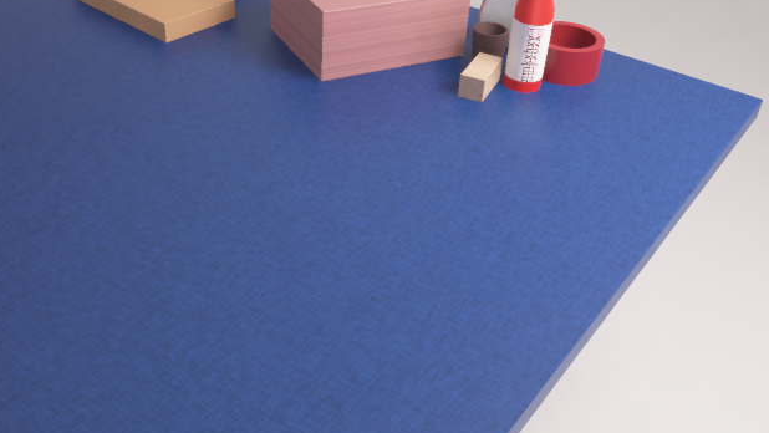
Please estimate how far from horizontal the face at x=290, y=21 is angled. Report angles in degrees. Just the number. 90
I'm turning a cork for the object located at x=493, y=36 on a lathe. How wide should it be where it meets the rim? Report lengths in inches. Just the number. 1.6
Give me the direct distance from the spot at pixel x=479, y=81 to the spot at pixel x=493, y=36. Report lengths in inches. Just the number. 4.1
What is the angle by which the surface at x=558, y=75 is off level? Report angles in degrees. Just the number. 90
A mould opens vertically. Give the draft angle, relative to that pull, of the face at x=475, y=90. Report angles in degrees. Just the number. 1
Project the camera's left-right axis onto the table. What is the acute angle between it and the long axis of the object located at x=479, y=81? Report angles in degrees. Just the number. 66
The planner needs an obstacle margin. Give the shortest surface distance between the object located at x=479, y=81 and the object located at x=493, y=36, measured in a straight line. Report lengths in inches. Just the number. 1.0
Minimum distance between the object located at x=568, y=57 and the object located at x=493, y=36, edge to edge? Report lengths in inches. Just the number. 1.1
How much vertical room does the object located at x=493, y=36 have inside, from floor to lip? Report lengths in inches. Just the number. 1.6
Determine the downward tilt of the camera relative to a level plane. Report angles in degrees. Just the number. 36
